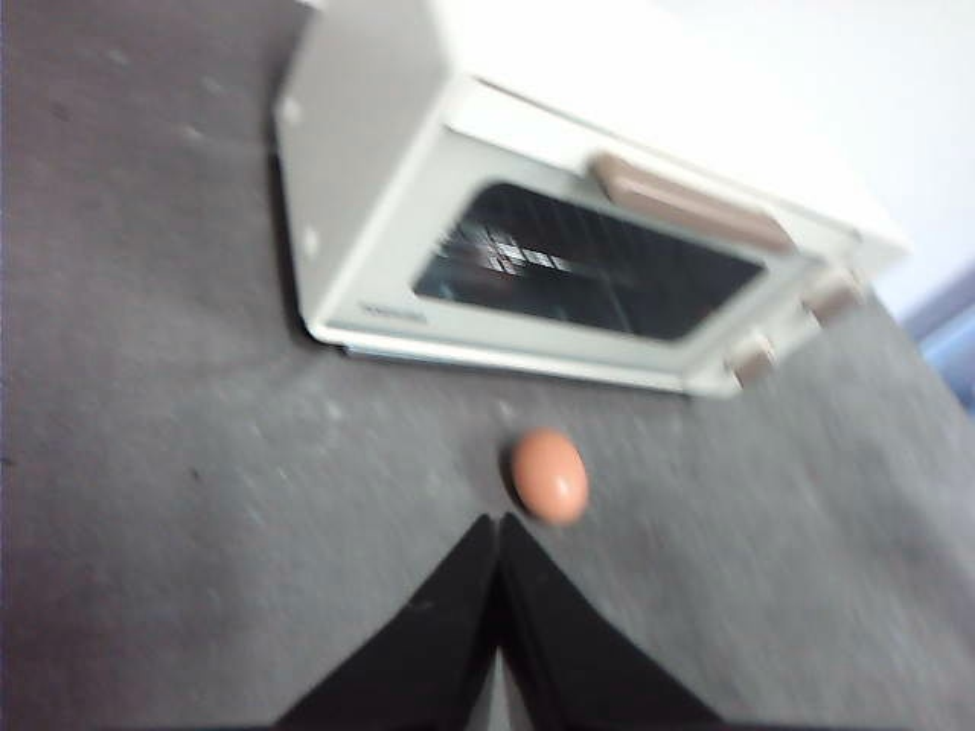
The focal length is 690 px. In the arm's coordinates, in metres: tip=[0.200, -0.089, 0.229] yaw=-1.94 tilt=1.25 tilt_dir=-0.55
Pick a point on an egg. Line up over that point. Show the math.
Egg: pixel (549, 477)
Going straight down, the gripper lands: below the picture
Gap right in the picture ≈ 0.129 m
Gap up in the picture ≈ 0.191 m
Picture right, in the arm's axes = (cos(yaw), sin(yaw)) = (cos(-1.94), sin(-1.94)) = (-0.361, -0.933)
Picture up, in the arm's axes = (-sin(yaw), cos(yaw)) = (0.933, -0.361)
Move = gap right * picture right + gap up * picture up = 0.129 * (-0.361, -0.933) + 0.191 * (0.933, -0.361) = (0.132, -0.189) m
New position = tip + move = (0.200, -0.089) + (0.132, -0.189) = (0.332, -0.278) m
Length of the move = sqrt(0.132^2 + (-0.189)^2) = 0.231 m
Lined up before the move (within 0.02 m)? 0.231 >= 0.02, so no
